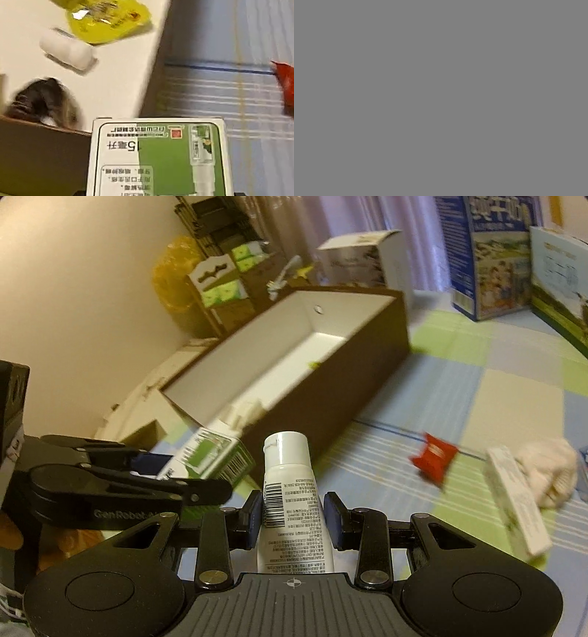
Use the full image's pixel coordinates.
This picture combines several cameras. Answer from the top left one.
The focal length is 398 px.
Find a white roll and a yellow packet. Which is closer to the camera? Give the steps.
White roll: pixel (66, 48), depth ≈ 34.5 cm
Yellow packet: pixel (100, 9), depth ≈ 38.8 cm
Depths: 34.5 < 38.8
Closer: white roll
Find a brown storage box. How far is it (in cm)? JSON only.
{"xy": [13, 144], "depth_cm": 21.0}
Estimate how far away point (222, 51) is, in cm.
38.8
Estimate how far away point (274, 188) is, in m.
0.30
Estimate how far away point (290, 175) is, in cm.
31.3
